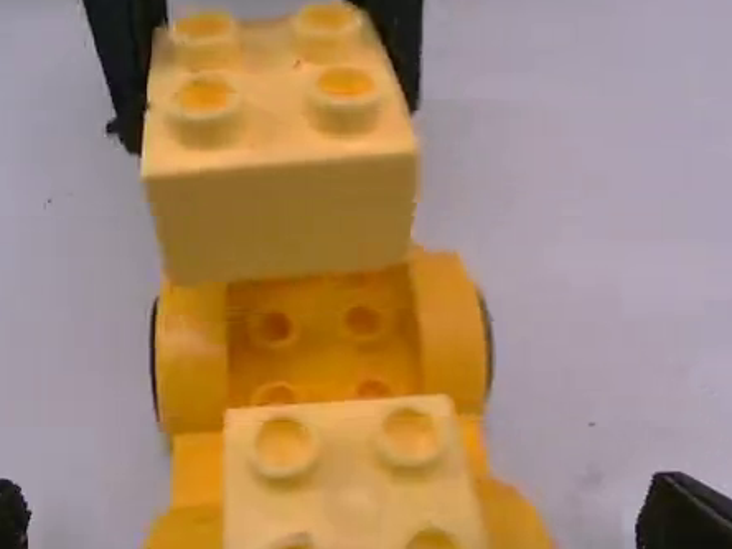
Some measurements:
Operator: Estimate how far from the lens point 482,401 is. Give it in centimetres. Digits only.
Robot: 11.2
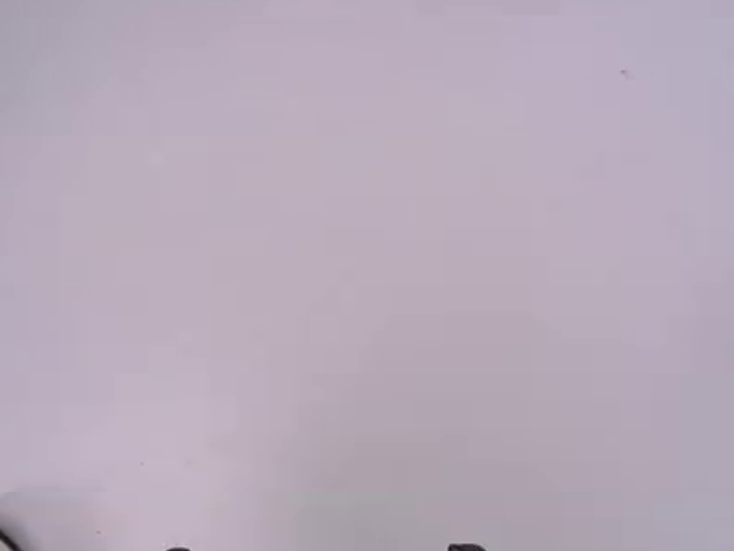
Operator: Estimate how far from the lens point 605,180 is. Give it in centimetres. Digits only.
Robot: 30.9
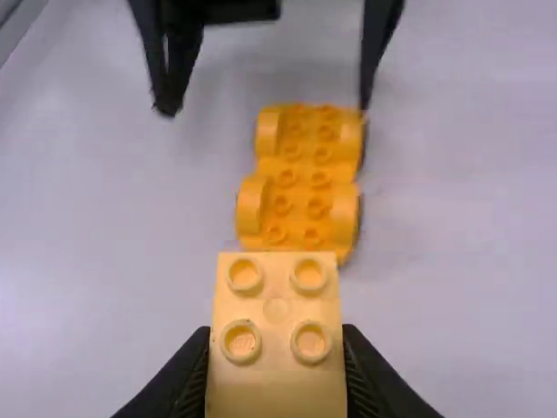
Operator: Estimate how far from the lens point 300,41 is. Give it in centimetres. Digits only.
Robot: 26.4
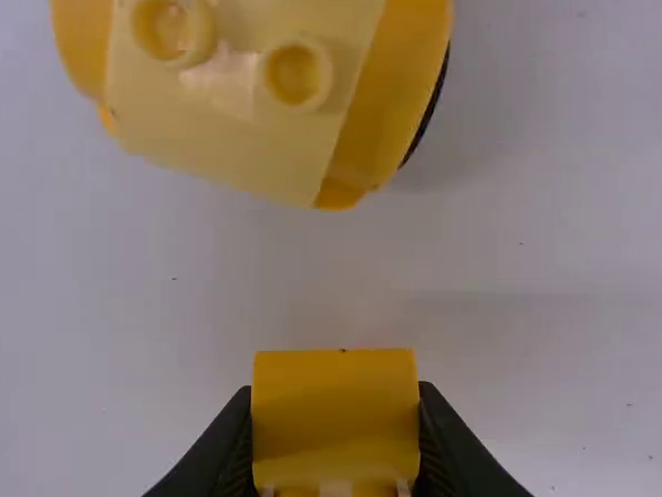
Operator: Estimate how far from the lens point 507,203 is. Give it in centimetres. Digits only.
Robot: 10.3
